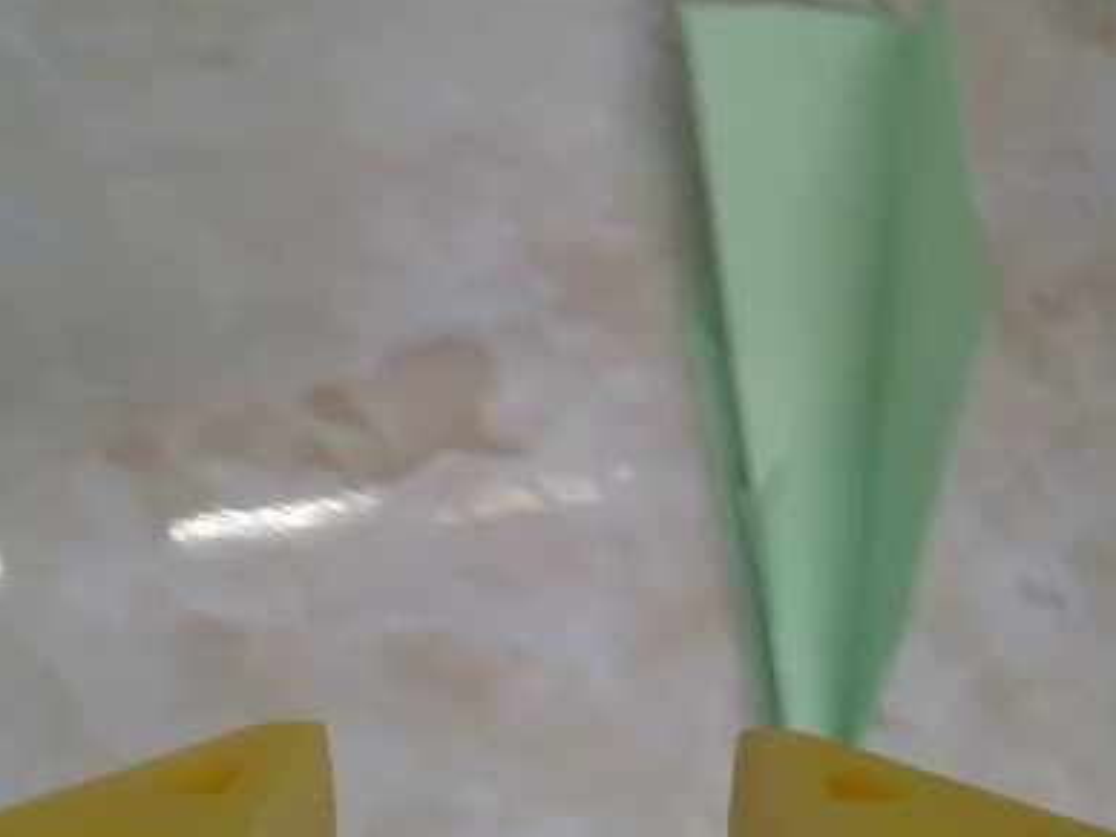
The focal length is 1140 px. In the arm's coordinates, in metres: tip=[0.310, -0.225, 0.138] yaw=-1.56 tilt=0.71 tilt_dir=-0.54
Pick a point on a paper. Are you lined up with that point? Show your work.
Paper: pixel (841, 312)
Where the gripper would land, going straight down: (252, 638)
Gap right in the picture ≈ 0.131 m
Gap up in the picture ≈ 0.069 m
Picture right, in the arm's axes = (cos(yaw), sin(yaw)) = (cos(-1.56), sin(-1.56)) = (0.011, -1.000)
Picture up, in the arm's axes = (-sin(yaw), cos(yaw)) = (1.000, 0.011)
Move = gap right × picture right + gap up × picture up = 0.131 × (0.011, -1.000) + 0.069 × (1.000, 0.011) = (0.070, -0.130) m
Goal = tip + move = (0.310, -0.225) + (0.070, -0.130) = (0.380, -0.355) m
Distance to move = √(0.070² + (-0.130)²) = 0.148 m
Lined up (within 0.02 m)? 0.148 ≥ 0.02, so no
